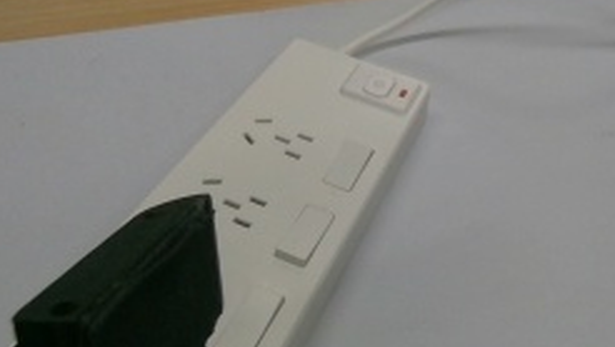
Please tell me the depth of the point at (426, 141) as seen from the camera. Tell me briefly.
Answer:
The point at (426, 141) sits about 303 millimetres away.
Range to the point at (93, 61)? Tell me briefly.
Answer:
Roughly 343 millimetres from the viewpoint.
I'd like to know the distance between the point at (283, 233) and the point at (13, 66). Tell me briefly.
Answer:
Roughly 207 millimetres.
